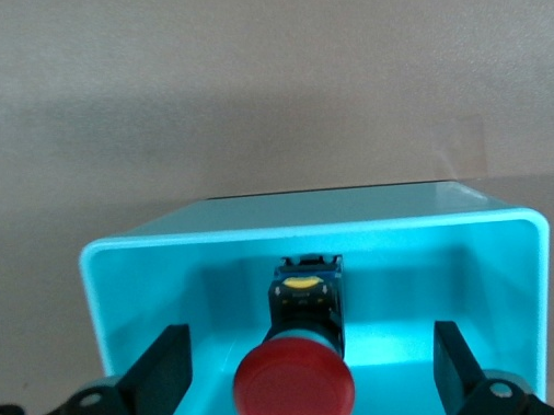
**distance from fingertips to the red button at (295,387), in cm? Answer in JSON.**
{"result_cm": 3.8}

